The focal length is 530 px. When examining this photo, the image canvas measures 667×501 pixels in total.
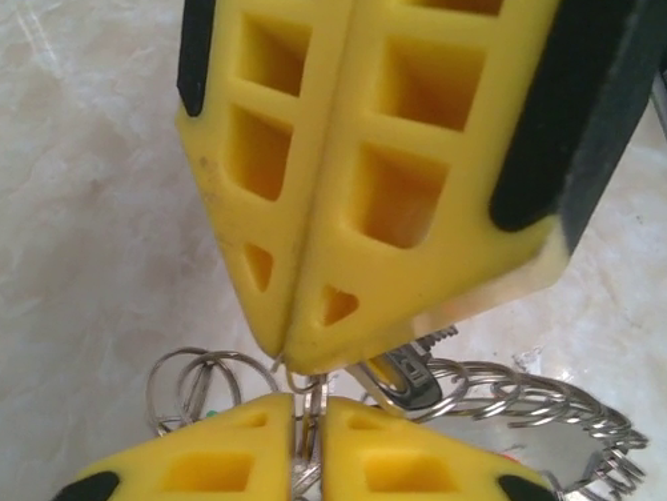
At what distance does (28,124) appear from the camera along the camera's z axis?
1.157 ft

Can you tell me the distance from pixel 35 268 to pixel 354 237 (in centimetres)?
28.1

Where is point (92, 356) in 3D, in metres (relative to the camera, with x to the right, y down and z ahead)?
(-0.120, 0.053, 0.255)

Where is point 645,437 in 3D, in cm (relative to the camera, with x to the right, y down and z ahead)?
(13.5, 8.1, 23.7)

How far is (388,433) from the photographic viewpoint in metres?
0.077

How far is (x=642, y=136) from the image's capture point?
1.148ft

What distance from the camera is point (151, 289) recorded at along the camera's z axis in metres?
0.278

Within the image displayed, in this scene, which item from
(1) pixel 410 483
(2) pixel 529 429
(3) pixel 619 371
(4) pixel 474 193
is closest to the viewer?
(4) pixel 474 193

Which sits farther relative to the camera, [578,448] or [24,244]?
[24,244]

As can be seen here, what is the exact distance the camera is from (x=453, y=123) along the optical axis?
0.062 metres

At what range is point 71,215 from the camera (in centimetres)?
30.6

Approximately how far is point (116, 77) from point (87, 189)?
11.4 cm

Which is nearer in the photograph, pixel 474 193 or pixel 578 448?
pixel 474 193

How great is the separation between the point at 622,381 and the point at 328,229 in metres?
0.244

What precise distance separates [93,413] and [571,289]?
24.6 centimetres

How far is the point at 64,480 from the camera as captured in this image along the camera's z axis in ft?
0.730

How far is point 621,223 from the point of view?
30.9 centimetres
